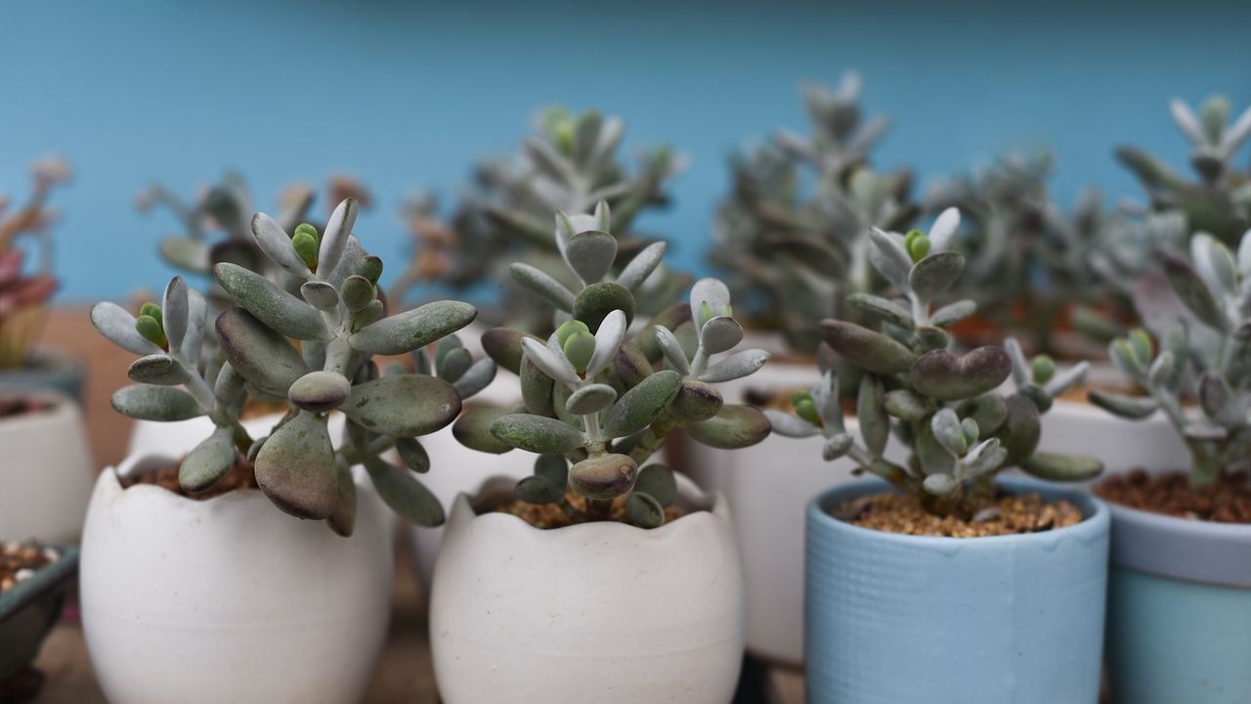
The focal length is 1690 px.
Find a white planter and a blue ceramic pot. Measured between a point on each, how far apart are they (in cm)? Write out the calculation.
White planter: at (231, 597), depth ≈ 45.2 cm
Blue ceramic pot: at (955, 610), depth ≈ 45.5 cm
Offset in the image plane ≈ 19.4 cm
Depth offset = 45.5 − 45.2 = 0.3 cm
Distance = √(offset in the image plane² + depth offset²) = √(19.4² + 0.3²) = 19.4 cm
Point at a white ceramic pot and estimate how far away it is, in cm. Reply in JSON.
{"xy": [588, 609], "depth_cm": 44.4}
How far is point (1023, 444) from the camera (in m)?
0.48
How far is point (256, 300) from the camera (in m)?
0.43
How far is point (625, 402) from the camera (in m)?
0.43
